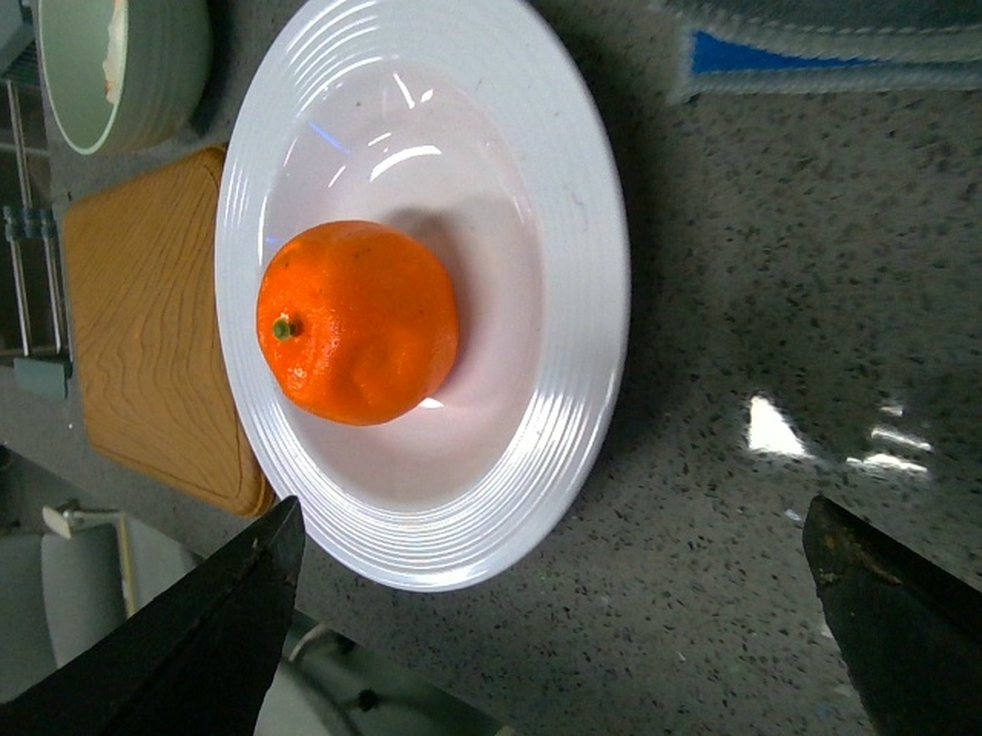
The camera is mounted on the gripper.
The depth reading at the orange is 194 mm.
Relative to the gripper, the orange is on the left.
